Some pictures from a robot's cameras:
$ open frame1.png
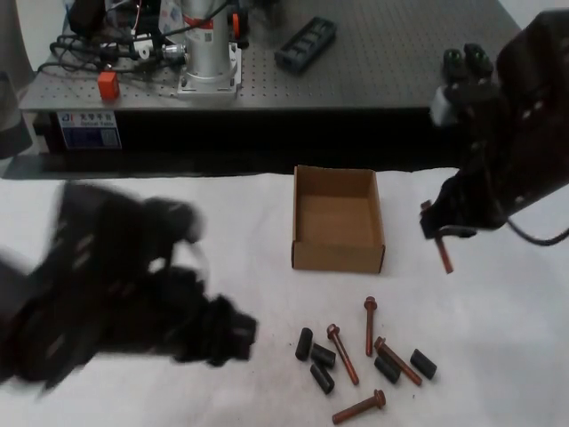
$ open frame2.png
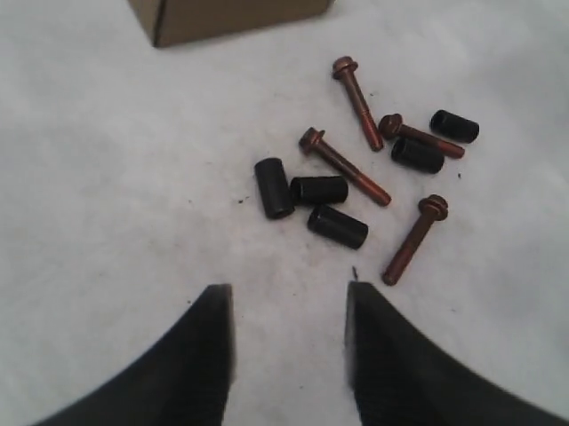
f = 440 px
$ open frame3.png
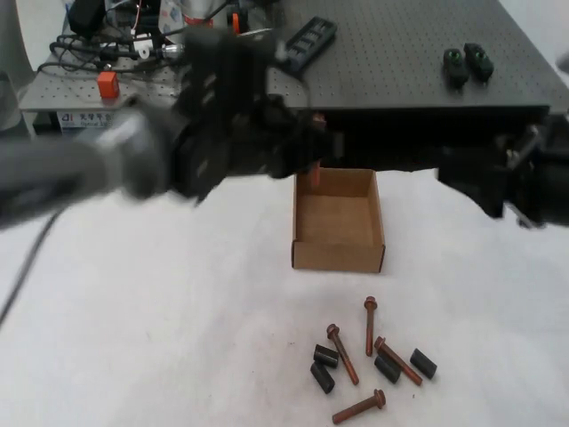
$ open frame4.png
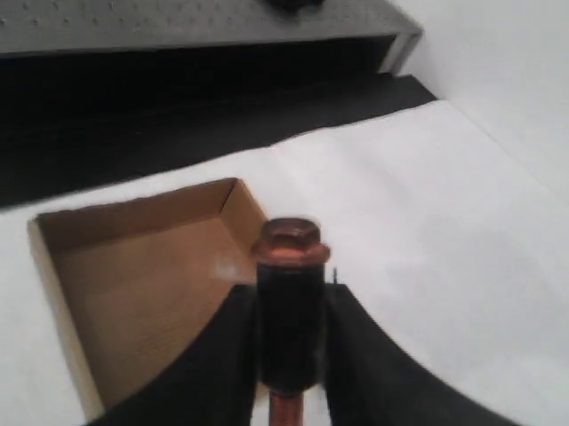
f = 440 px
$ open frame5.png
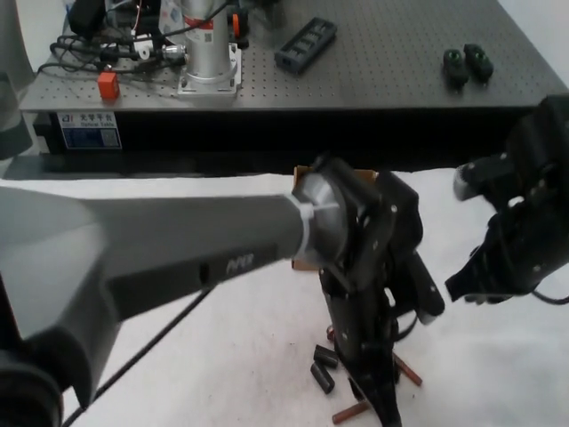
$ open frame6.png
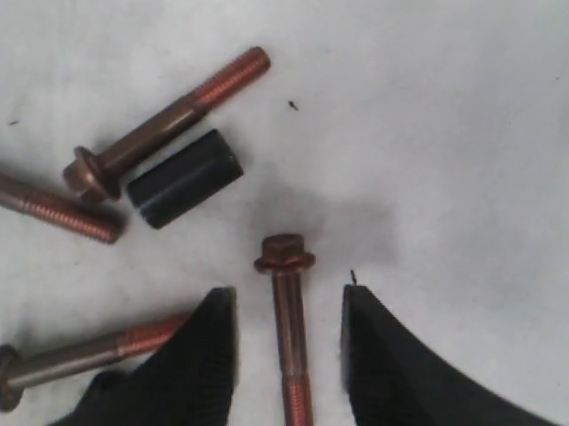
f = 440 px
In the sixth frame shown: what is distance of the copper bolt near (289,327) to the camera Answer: ~144 mm
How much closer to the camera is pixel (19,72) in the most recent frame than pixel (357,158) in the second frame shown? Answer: 127 mm
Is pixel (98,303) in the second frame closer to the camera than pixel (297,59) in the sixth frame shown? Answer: No
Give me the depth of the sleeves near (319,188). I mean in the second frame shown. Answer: ~239 mm
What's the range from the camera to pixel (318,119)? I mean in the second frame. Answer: ~268 mm
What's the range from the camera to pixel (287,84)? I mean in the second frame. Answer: ~269 mm
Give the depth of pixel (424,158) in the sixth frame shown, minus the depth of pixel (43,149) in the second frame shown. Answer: -45 mm
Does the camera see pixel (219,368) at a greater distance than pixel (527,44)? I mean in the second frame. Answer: No
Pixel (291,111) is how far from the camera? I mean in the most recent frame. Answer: ~151 mm
